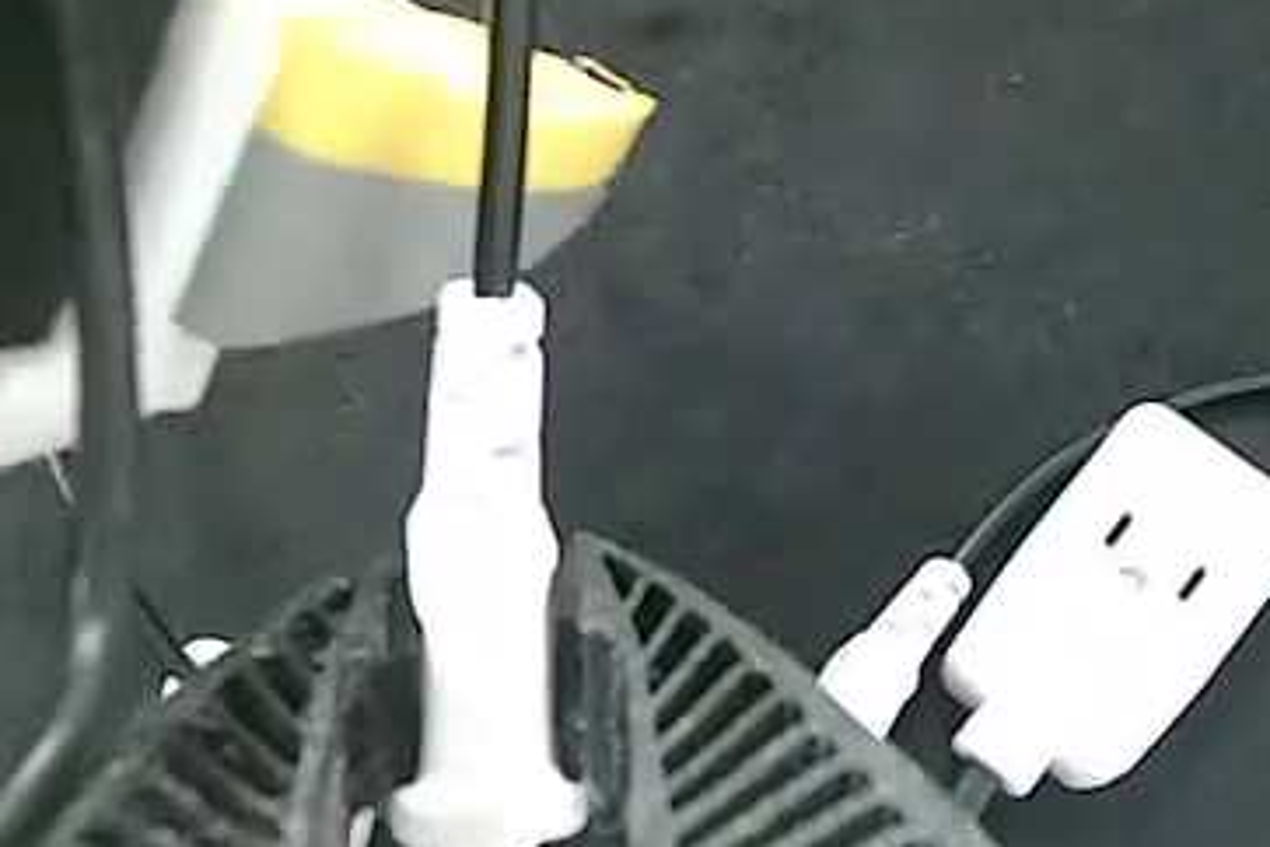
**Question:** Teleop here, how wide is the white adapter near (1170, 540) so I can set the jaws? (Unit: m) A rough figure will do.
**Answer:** About 0.03 metres across.

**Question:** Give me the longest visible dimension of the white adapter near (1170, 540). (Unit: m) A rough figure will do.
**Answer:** around 0.06 metres

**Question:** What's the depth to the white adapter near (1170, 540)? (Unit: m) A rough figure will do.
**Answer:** I'd say 0.22 metres.

